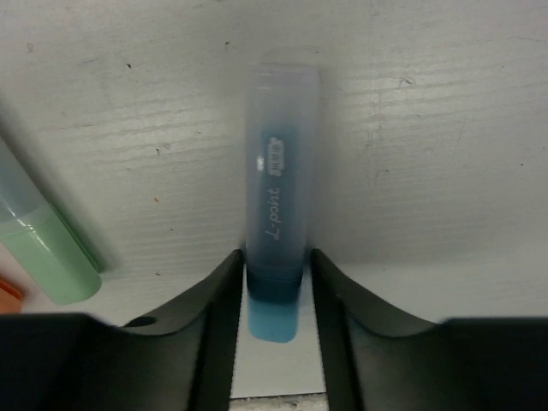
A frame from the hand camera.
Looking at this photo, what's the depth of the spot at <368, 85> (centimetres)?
Somewhere near 11.3 centimetres.

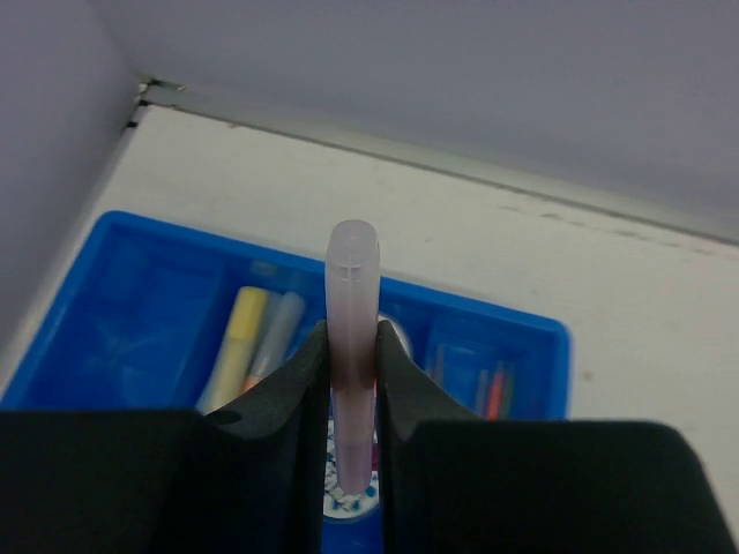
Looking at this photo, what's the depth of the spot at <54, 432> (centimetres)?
Somewhere near 3.4 centimetres.

